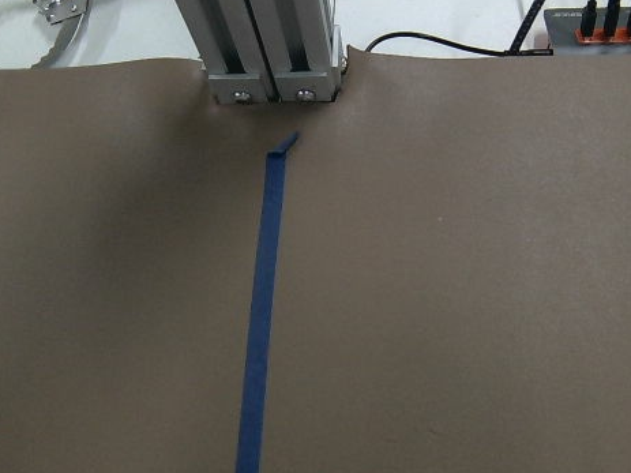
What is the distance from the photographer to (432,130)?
1.058 ft

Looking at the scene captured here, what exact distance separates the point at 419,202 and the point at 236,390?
12.4 centimetres

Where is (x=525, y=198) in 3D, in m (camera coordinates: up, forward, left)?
(0.019, 0.301, -0.102)

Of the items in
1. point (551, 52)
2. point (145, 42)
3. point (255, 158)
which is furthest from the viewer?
point (145, 42)

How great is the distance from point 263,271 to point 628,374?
170mm

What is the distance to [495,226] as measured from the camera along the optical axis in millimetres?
297

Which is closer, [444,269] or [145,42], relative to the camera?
[444,269]

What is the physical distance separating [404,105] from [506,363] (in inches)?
5.63

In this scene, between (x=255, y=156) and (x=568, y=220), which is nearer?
(x=568, y=220)

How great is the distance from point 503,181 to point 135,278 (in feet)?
0.610

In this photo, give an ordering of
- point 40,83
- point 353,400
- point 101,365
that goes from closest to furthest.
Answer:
1. point 353,400
2. point 101,365
3. point 40,83

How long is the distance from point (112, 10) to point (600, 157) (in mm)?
408

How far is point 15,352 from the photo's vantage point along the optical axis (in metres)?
0.306

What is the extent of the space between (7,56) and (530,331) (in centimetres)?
46.4

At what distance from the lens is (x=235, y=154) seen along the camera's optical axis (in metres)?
0.332

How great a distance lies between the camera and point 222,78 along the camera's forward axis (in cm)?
32.0

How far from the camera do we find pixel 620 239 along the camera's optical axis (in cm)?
28.6

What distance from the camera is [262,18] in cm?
28.3

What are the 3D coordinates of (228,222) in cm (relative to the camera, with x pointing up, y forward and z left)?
(0.7, 31.7, 4.3)

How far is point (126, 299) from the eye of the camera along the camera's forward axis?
1.013 feet

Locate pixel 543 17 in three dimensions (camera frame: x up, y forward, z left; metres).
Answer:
(0.158, 0.444, -0.163)

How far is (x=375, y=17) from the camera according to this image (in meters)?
0.491
